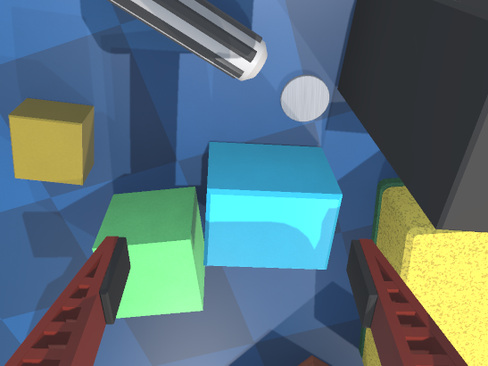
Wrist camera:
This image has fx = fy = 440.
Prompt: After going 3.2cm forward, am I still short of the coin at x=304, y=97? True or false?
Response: true

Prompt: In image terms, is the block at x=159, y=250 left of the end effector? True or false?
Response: true

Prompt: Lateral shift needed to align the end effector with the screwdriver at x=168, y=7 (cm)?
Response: About 2.3cm left.

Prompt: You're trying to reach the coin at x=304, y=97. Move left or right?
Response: Pretty sure it's right.

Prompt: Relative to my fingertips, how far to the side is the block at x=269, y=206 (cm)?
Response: 1.1cm right.

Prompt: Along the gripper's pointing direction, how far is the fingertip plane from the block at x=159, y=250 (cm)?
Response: 2.2cm ahead.

